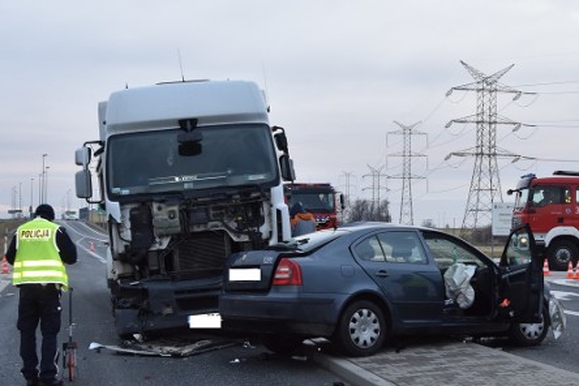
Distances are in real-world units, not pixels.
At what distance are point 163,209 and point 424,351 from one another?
12.8 ft

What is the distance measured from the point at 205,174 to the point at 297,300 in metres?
3.23

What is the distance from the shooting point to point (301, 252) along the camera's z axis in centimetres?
954

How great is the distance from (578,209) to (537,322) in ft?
67.1

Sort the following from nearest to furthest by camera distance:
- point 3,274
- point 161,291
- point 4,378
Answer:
point 4,378 → point 161,291 → point 3,274

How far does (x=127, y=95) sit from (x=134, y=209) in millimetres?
1777

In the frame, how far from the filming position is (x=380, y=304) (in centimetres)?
954

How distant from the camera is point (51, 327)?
8.81 meters

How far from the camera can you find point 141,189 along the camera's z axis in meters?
11.7

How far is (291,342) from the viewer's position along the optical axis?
10.4 meters

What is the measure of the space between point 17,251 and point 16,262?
0.38 ft

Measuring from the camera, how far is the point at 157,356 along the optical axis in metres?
10.4

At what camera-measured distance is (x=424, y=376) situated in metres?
8.09

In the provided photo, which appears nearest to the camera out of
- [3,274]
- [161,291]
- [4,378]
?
[4,378]

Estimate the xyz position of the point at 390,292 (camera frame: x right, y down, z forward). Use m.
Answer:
(1.07, 1.06, 9.55)

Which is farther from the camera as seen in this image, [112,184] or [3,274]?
[3,274]

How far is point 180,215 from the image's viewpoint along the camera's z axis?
11.6 meters

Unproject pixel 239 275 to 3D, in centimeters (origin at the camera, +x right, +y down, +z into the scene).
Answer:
(-53, 89, 975)

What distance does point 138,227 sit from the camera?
38.0 ft

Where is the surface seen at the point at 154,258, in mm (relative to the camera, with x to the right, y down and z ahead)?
(-1694, 836, 11596)

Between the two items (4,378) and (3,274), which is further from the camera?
(3,274)

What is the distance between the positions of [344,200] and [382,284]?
18.9 m

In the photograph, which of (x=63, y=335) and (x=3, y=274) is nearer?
(x=63, y=335)
